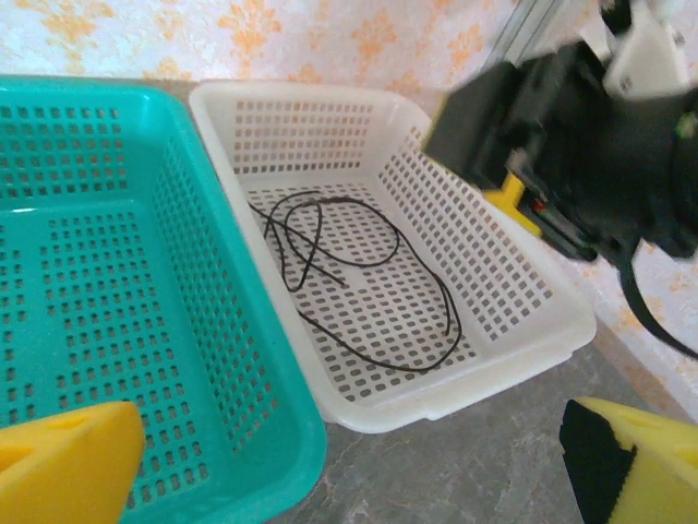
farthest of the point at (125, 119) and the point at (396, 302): The point at (396, 302)
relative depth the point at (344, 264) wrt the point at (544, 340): 10.1 cm
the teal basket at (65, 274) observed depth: 34.4 cm
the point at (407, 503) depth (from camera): 31.7 cm
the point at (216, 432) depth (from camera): 30.2 cm
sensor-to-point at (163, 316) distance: 34.8 cm
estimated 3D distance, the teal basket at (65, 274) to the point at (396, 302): 29.2 cm
